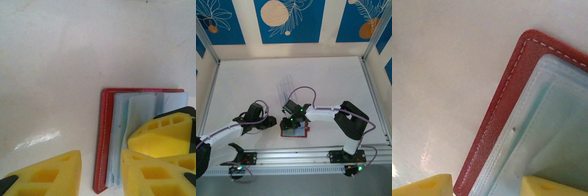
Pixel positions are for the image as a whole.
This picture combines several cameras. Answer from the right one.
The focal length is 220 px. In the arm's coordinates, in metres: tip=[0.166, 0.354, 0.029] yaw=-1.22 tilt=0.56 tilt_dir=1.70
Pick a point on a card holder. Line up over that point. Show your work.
Card holder: at (492, 122)
Where the gripper would land: (495, 176)
Offset right in the image ≈ -0.008 m
Offset up in the image ≈ 0.021 m
Image right, in the arm's axes = (cos(yaw), sin(yaw)) = (cos(-1.22), sin(-1.22)) = (0.344, -0.939)
Image up, in the arm's axes = (-sin(yaw), cos(yaw)) = (0.939, 0.344)
Move = offset right × image right + offset up × image up = -0.008 × (0.344, -0.939) + 0.021 × (0.939, 0.344) = (0.017, 0.015) m
Goal = tip + move = (0.166, 0.354) + (0.017, 0.015) = (0.183, 0.369) m
Length of the move = √(0.017² + 0.015²) = 0.023 m
Lined up to begin with (within 0.02 m)? 0.023 ≥ 0.02, so no
